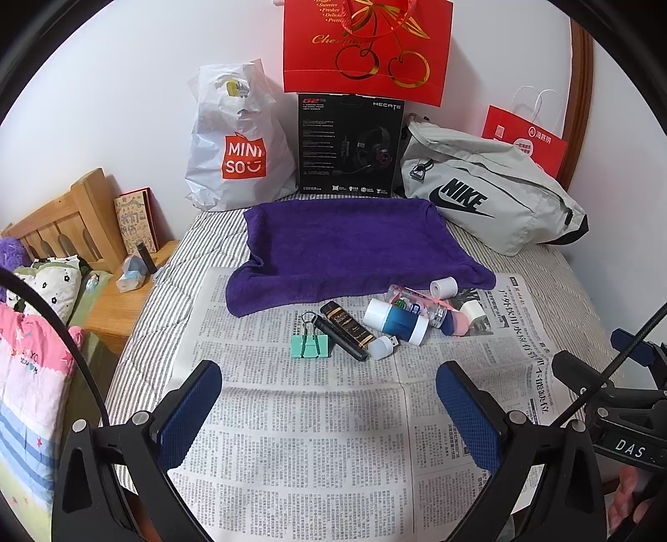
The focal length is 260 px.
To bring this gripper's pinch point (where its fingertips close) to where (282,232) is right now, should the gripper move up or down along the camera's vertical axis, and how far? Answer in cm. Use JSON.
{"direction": "up", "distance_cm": 13.7}

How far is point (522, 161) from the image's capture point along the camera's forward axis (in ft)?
1.138

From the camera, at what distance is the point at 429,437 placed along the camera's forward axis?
0.214m

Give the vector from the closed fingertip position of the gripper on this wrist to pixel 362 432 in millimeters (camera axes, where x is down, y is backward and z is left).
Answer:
(103, -89, -32)

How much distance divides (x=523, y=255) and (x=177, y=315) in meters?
0.663

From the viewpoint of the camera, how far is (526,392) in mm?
237

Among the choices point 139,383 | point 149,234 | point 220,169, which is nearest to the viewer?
point 139,383

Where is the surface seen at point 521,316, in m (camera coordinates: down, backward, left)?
(0.043, -0.322, -0.305)

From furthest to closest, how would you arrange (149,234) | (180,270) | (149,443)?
(149,234)
(180,270)
(149,443)

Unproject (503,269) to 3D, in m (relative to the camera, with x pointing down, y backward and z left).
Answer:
(-0.038, -0.402, -0.329)

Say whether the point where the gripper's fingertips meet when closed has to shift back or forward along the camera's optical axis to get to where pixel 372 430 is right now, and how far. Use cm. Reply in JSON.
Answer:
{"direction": "forward", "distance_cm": 9.0}

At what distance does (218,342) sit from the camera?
11.51 inches

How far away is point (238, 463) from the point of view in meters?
0.195

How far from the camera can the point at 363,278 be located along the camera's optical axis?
33.0 centimetres

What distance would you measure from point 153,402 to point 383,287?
0.335 meters

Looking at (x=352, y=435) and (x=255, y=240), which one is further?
(x=255, y=240)

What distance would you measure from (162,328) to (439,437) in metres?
0.373

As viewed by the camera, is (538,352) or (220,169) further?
(220,169)

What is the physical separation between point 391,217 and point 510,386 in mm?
366

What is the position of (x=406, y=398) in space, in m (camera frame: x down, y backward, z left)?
(0.113, -0.242, -0.080)

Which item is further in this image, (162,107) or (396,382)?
(162,107)

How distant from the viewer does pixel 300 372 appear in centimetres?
26.9

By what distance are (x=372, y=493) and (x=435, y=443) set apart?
0.263ft

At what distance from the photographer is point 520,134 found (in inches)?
14.89

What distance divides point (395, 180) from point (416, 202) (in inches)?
4.93

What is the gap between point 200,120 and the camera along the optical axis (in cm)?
35.0

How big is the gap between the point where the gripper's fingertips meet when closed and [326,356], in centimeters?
15.8
